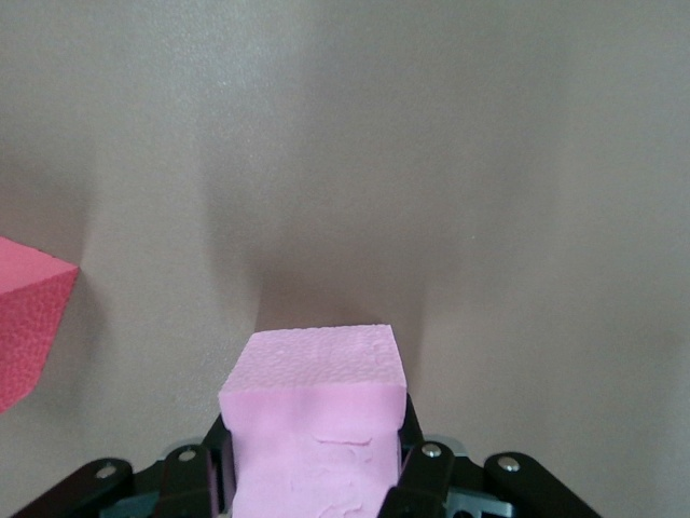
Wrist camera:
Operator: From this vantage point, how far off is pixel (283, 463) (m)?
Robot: Its depth is about 0.118 meters.
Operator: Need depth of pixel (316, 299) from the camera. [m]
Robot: Roughly 0.178 meters.
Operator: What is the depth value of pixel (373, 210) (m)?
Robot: The camera is 0.173 meters from pixel (373, 210).
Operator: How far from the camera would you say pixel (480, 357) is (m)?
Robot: That's 0.187 meters.
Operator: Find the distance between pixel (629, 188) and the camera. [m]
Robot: It's about 0.176 meters away.
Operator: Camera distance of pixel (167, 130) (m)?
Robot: About 0.162 meters.
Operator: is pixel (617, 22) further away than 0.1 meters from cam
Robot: Yes
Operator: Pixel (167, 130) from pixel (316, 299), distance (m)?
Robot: Somewhere around 0.090 meters.
